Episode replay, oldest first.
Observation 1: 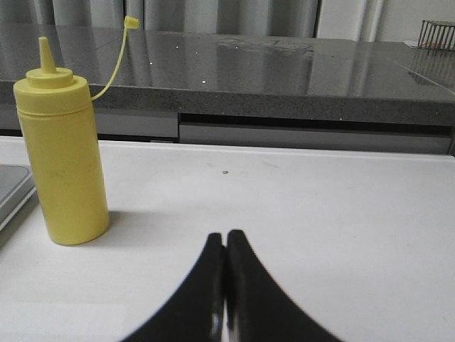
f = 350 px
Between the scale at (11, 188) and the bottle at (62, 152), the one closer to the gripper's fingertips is the bottle.
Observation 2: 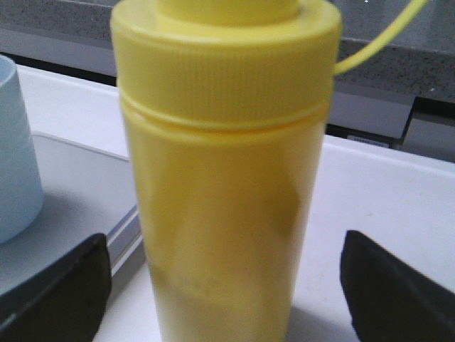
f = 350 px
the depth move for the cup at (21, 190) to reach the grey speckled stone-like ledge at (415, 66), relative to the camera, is farther
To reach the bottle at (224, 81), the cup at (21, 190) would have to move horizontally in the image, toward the right.
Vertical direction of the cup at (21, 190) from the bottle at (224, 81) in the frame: down
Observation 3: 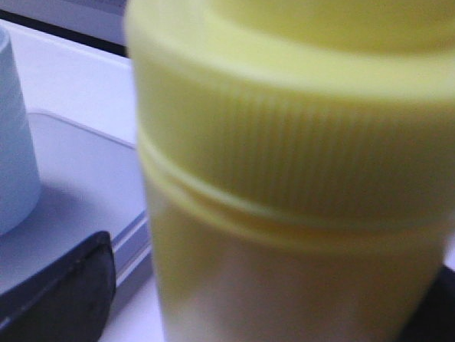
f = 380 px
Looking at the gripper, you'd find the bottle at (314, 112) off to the right in this shot.
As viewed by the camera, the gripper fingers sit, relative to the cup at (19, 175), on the right.
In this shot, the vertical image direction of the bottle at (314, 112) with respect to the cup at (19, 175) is up.
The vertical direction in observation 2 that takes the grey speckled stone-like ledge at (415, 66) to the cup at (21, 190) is down.
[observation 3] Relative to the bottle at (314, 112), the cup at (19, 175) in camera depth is farther.
